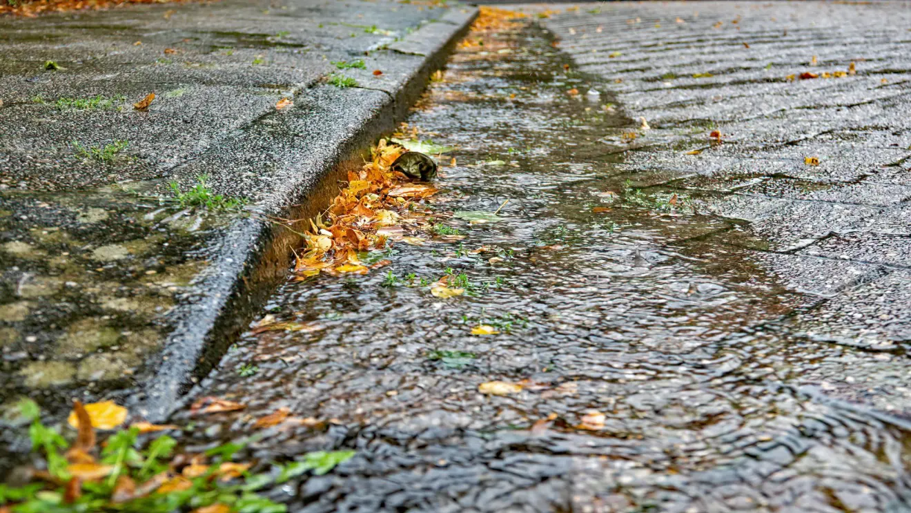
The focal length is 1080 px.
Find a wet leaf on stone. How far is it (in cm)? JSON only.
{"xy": [423, 146], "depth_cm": 199.0}
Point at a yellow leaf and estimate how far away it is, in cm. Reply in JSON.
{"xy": [101, 415], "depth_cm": 104.0}
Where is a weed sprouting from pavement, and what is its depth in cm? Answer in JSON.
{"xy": [204, 197], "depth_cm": 133.8}
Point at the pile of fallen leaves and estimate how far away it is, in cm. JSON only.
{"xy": [364, 218], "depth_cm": 157.2}
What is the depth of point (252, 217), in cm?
132.1
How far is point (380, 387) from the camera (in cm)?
113.6
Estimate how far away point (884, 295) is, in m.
1.303
